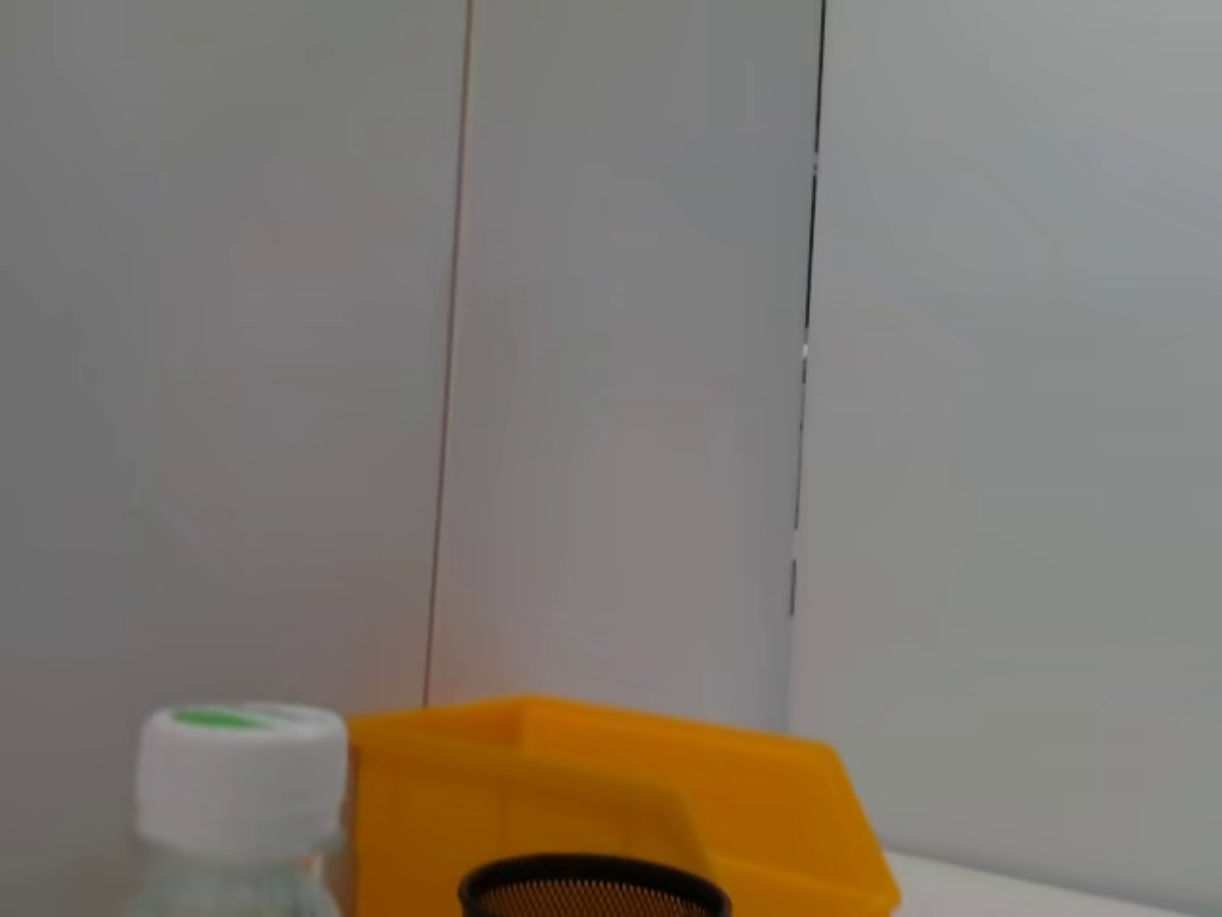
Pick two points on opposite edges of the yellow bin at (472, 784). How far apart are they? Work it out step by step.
Real span ≈ 22.6 cm
Opposite edges: (356, 807), (860, 807)
Apparent span = 860 − 356 = 504 px
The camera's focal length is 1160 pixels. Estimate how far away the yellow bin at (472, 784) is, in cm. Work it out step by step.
Depth = focal length × real span ÷ apparent span = 1160 × 22.6 ÷ 504 = 52.0 cm
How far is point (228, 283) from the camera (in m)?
0.47
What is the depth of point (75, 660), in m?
0.42
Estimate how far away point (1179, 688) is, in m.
0.75
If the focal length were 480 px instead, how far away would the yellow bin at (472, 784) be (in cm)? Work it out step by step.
Depth = focal length × real span ÷ apparent span = 480 × 22.6 ÷ 504 = 21.5 cm
